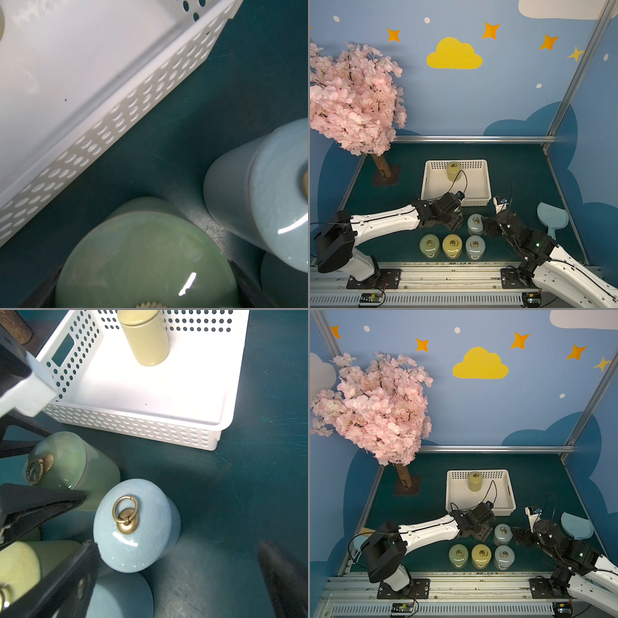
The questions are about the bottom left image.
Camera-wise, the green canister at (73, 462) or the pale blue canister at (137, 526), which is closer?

the pale blue canister

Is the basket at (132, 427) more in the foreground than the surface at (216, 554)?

no

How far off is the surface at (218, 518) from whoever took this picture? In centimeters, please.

roughly 23.7 cm

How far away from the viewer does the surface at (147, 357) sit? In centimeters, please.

roughly 34.0 cm

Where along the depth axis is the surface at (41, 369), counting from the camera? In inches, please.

roughly 5.3 in

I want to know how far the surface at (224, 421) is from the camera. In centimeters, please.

roughly 20.2 cm

